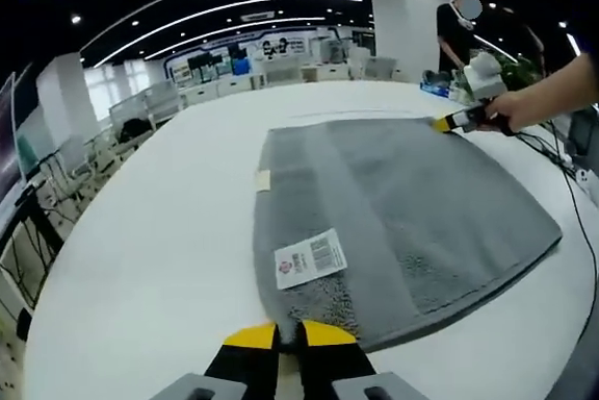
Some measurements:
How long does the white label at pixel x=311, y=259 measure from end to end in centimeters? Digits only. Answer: 4.9
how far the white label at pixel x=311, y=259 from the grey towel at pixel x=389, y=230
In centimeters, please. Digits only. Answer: 6.6
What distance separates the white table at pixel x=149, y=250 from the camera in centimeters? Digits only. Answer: 18.6
